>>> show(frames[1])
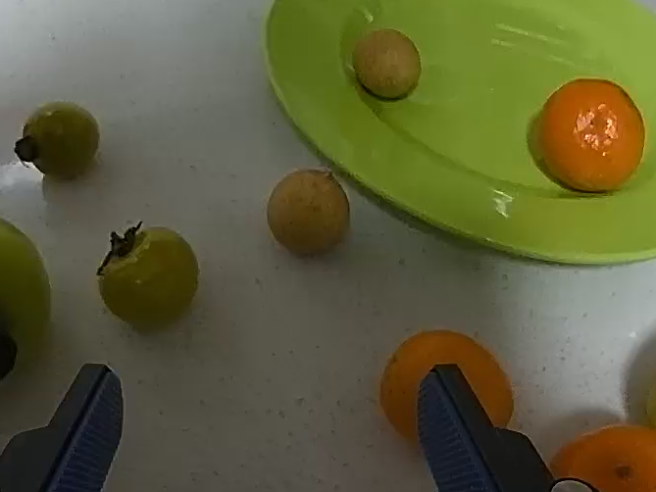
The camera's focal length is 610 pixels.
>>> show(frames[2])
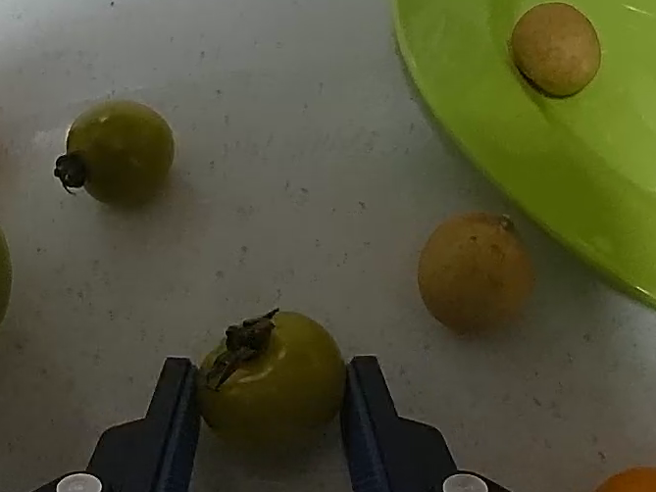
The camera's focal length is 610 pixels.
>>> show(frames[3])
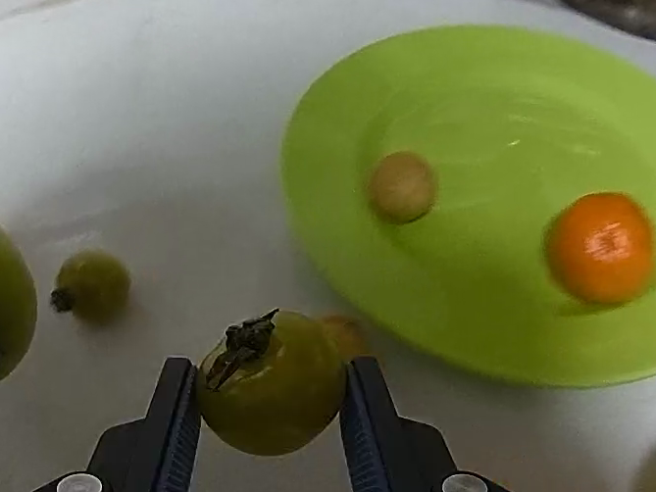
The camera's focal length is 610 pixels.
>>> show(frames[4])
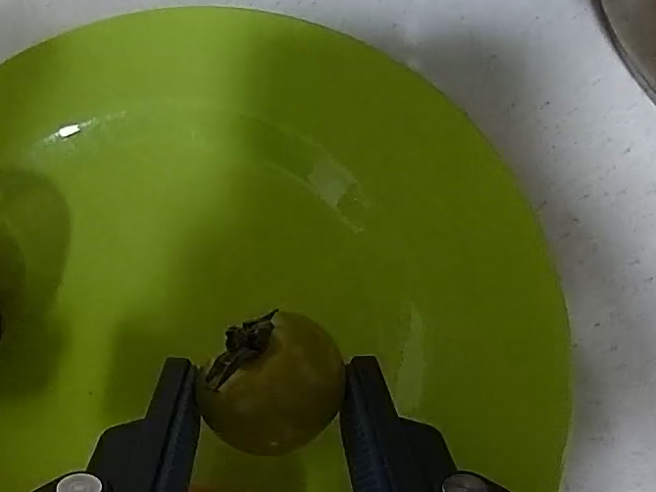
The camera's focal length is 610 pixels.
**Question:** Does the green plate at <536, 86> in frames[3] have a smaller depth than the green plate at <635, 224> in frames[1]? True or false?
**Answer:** false

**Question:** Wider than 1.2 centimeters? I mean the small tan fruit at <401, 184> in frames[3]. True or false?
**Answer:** true

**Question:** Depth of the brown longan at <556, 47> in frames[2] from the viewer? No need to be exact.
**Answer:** approx. 15 centimeters

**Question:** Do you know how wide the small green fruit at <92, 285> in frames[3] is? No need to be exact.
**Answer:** approx. 3 centimeters

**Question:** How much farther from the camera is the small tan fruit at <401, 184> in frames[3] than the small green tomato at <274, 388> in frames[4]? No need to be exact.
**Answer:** 13 centimeters

